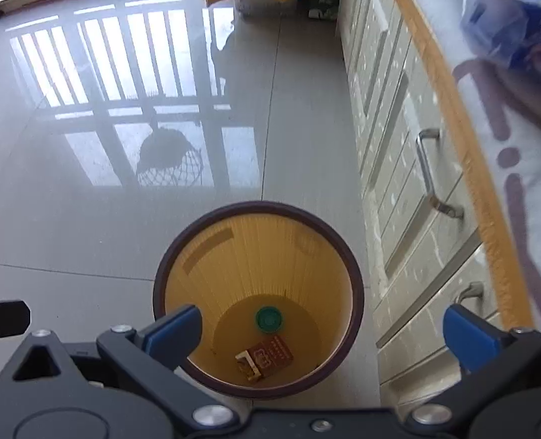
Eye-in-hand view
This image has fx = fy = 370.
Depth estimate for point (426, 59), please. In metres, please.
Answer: I'd say 0.288 metres.
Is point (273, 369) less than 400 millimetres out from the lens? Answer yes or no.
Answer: no
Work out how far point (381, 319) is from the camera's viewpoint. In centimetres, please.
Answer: Roughly 52.2 centimetres.
